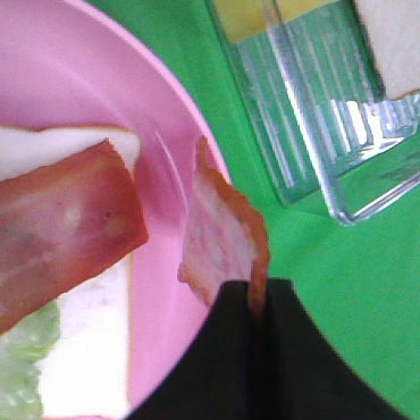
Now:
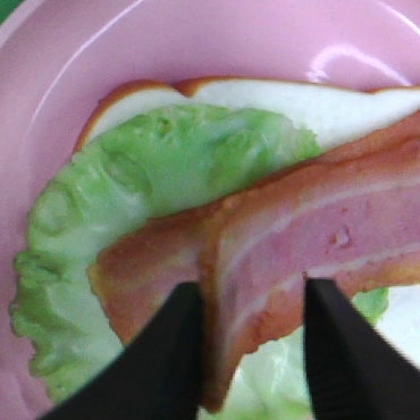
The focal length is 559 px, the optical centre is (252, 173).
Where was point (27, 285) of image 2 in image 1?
out of view
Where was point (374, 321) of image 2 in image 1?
[43, 355]
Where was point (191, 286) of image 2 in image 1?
on the gripper
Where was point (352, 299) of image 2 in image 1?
[17, 332]
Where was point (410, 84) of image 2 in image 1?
[80, 124]
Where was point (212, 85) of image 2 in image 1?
out of view
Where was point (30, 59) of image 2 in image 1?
out of view
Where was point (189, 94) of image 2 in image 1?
out of view
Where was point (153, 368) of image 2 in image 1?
on the gripper
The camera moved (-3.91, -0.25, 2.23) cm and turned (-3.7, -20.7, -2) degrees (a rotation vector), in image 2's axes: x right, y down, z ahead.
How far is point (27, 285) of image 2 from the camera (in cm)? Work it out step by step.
In image 1: out of view, so can't triangulate
Depth ≈ 16.0 cm
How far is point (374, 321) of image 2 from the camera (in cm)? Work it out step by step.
In image 1: (43, 355)
Lens distortion: small
Without the rotation = (43, 355) rotated by (3.7, 20.7, 2) degrees = (251, 302)
Parallax in x = 251 - 374 = -123 px
Pixels from centre = 251 - 252 = -1 px
Depth = (focal length · move right - pixels from centre · move ahead) / parallax = (559 · (-3.91) - (-1) · 2.23) / (-123) = (-2185.69 - (-2.23)) / (-123) = -2183.46 / (-123) = 17.8 cm
